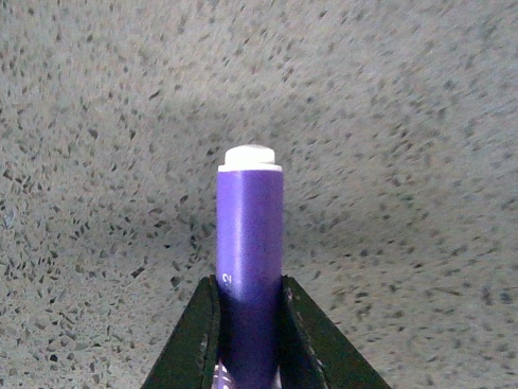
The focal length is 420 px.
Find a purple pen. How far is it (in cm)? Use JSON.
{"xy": [249, 177], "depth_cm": 8.9}
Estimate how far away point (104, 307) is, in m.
0.119
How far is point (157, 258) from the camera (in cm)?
12.0
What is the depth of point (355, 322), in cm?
12.0
